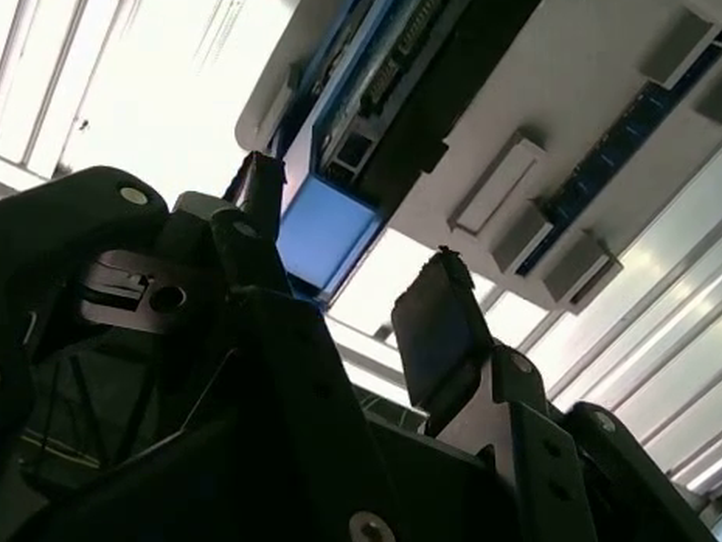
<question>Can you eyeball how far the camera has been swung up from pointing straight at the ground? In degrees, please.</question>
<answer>Around 31°.</answer>
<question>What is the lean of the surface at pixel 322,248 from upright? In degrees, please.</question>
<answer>Around 89°.</answer>
